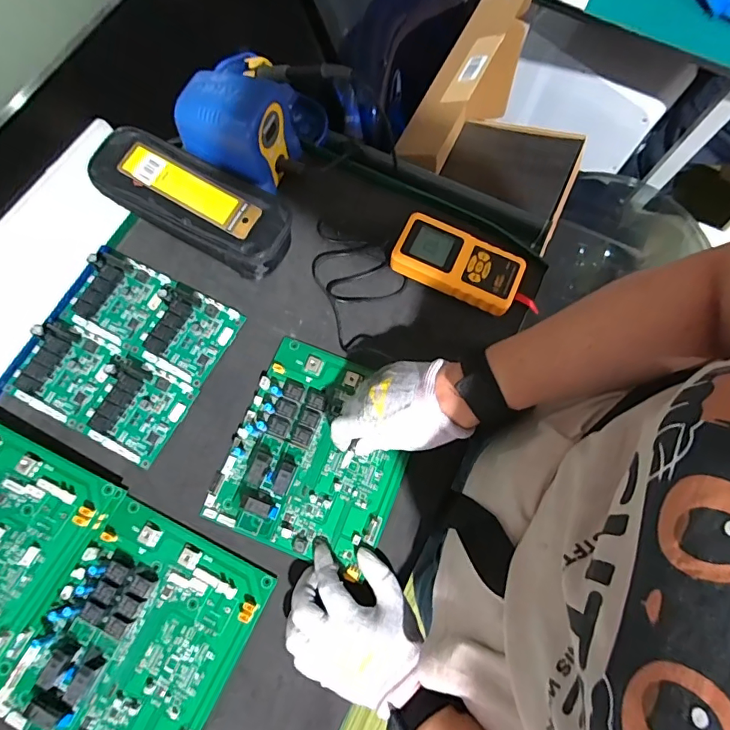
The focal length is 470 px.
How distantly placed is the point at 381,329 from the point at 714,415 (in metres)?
0.366

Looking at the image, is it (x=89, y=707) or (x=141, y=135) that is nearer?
(x=89, y=707)

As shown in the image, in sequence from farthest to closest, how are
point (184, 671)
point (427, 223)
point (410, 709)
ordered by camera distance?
1. point (427, 223)
2. point (184, 671)
3. point (410, 709)

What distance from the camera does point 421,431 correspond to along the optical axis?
0.390 meters

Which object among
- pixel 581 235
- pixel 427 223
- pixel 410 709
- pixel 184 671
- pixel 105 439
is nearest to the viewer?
pixel 410 709

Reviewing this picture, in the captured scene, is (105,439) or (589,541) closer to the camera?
(589,541)

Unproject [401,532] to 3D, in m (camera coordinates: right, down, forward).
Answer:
(0.036, 0.165, 0.460)

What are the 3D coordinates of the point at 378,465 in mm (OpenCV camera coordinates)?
(14, 103, 476)

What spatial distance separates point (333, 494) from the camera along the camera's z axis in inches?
18.42

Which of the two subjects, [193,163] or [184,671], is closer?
[184,671]

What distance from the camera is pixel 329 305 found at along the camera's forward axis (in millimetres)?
534

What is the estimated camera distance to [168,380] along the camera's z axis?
1.638ft

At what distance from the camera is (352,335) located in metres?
0.524

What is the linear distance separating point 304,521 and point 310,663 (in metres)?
0.119

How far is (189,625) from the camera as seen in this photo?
431 millimetres

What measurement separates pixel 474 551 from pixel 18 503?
1.364 ft

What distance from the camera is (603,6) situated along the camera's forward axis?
2.566 ft

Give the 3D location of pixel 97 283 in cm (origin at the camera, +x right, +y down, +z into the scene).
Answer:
(-29.2, -8.9, 51.9)

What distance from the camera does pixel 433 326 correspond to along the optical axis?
53.1 cm

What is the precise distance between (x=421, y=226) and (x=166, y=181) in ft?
0.935

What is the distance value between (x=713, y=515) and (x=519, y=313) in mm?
374

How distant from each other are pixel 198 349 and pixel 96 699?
33.0 centimetres

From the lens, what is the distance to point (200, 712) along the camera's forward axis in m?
0.412
